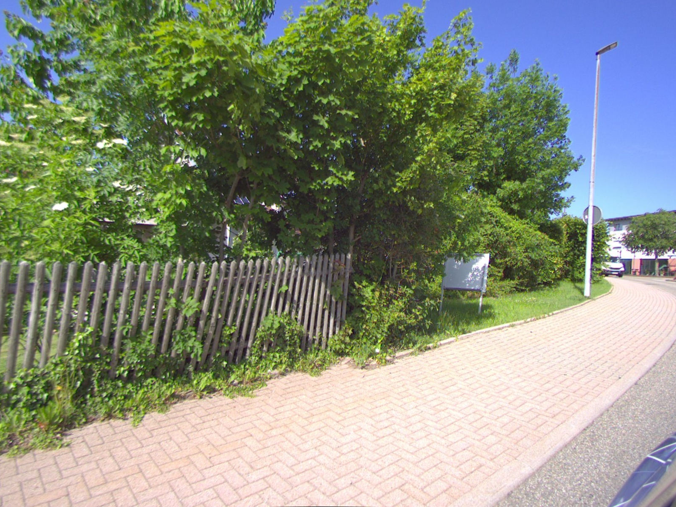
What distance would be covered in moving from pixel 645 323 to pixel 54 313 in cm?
1055

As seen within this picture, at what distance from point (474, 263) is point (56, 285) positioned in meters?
7.82

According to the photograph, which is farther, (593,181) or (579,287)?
(579,287)

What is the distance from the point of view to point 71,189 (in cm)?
408

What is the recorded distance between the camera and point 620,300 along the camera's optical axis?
1303 centimetres

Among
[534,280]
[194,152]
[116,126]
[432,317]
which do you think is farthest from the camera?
[534,280]

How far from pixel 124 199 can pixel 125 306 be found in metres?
1.00

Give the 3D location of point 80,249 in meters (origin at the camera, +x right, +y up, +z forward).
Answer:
(-2.27, 0.04, 3.62)

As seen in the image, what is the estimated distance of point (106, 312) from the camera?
3692mm

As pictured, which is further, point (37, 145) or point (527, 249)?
point (527, 249)

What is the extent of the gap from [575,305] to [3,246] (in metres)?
11.5

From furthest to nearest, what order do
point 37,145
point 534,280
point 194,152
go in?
point 534,280 > point 37,145 > point 194,152

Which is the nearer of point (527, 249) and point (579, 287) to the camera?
point (527, 249)

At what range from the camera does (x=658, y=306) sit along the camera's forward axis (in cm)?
1239

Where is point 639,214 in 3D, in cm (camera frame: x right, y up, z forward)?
(3865, 483, 5522)

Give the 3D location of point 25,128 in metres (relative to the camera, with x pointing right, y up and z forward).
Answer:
(-3.60, 1.38, 4.70)

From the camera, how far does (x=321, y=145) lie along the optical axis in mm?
4267

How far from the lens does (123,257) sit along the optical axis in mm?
4026

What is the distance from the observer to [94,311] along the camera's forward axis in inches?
141

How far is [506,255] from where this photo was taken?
12869 millimetres

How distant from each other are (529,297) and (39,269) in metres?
10.9

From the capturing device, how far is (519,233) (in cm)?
1306

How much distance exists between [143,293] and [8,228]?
1.66m
